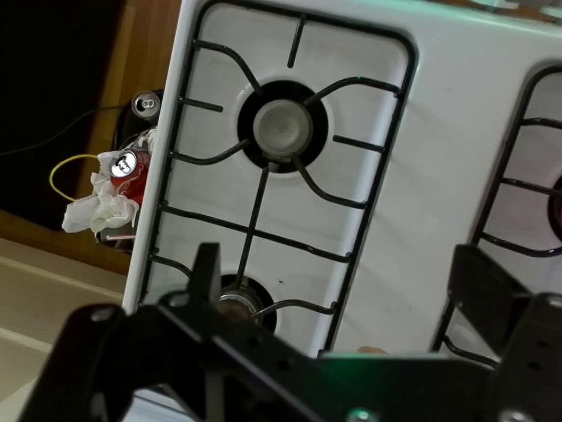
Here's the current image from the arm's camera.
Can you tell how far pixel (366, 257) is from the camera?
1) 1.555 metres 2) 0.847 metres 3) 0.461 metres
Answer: 3
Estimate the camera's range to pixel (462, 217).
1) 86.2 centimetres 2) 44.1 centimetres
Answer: 2
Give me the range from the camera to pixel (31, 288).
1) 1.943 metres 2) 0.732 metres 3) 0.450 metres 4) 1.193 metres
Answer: 4
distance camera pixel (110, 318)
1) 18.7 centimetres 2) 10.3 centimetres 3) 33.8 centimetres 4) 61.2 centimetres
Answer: 2
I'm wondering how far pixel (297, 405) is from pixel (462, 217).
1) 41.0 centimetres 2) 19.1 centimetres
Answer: 1
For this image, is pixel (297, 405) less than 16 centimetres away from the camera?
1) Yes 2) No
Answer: 1
